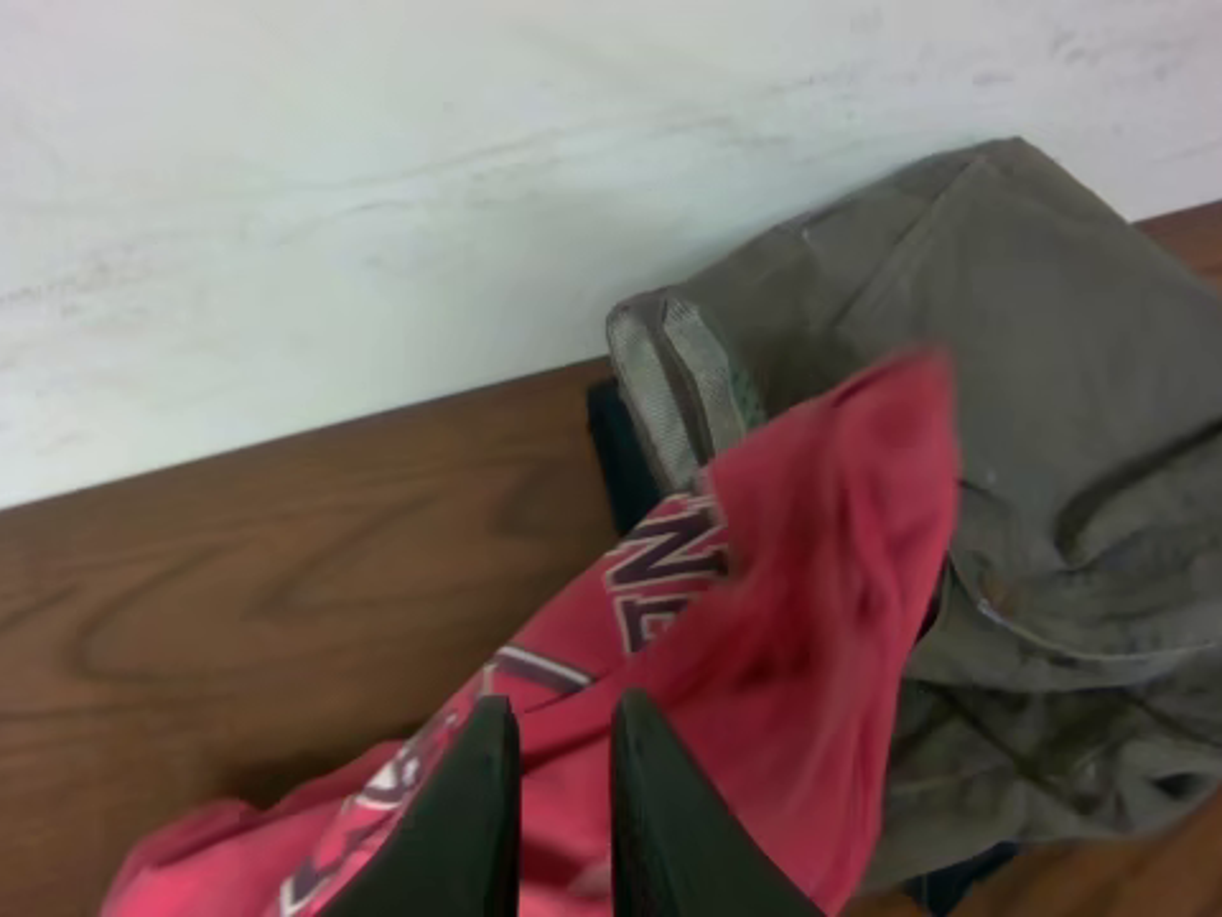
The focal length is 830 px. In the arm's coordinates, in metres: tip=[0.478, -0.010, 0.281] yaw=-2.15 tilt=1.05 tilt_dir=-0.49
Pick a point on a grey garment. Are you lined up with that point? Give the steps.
Grey garment: at (1167, 492)
Spot straight below the gripper: below the image
Offset right in the image ≈ 0.204 m
Offset up in the image ≈ 0.143 m
Image right, in the arm's axes = (cos(yaw), sin(yaw)) = (cos(-2.15), sin(-2.15)) = (-0.547, -0.837)
Image up, in the arm's axes = (-sin(yaw), cos(yaw)) = (0.837, -0.547)
Move = offset right × image right + offset up × image up = 0.204 × (-0.547, -0.837) + 0.143 × (0.837, -0.547) = (0.008, -0.249) m
New position = tip + move = (0.478, -0.010) + (0.008, -0.249) = (0.486, -0.259) m
Distance to move = √(0.008² + (-0.249)²) = 0.249 m
Lined up (within 0.02 m)? 0.249 ≥ 0.02, so no
